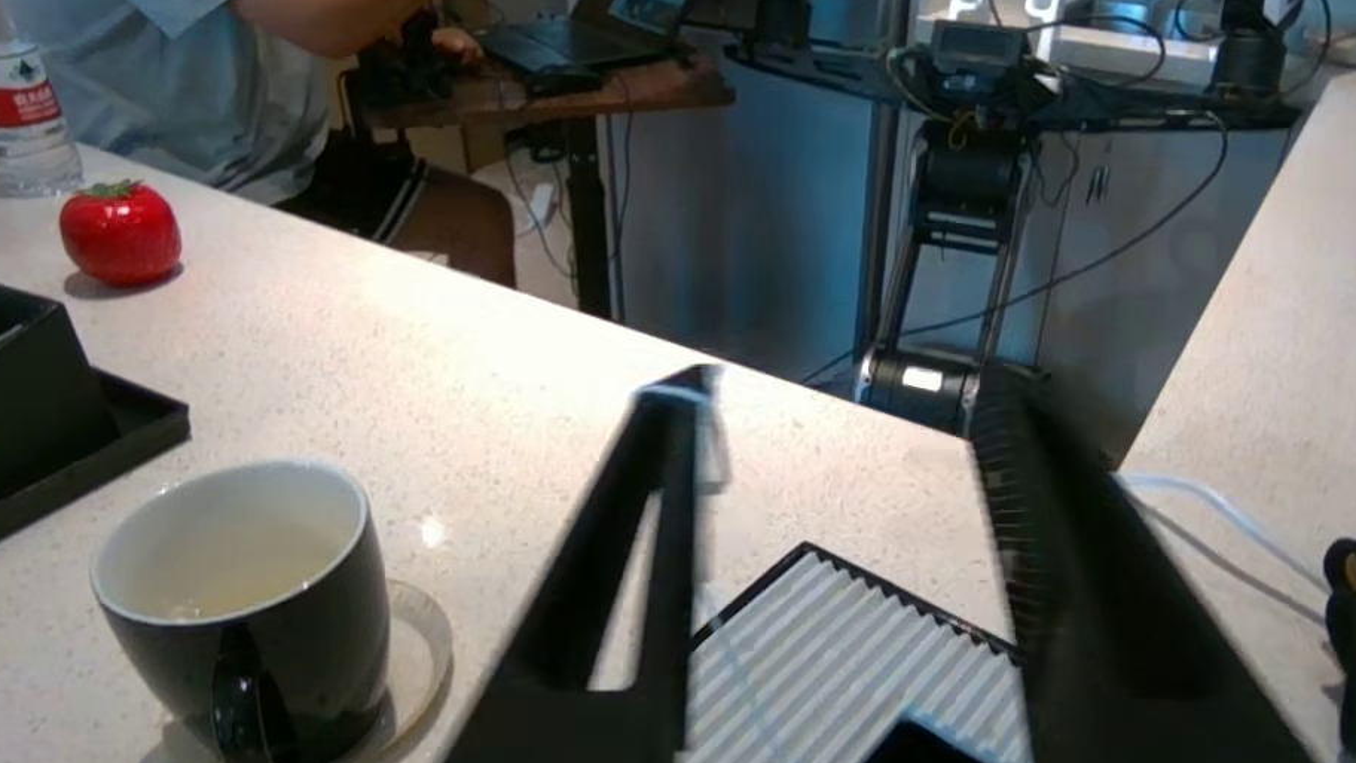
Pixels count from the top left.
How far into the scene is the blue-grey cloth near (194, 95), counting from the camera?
123.6 cm
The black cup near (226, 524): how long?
11.9 cm
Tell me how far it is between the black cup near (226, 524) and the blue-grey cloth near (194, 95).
112.5 cm
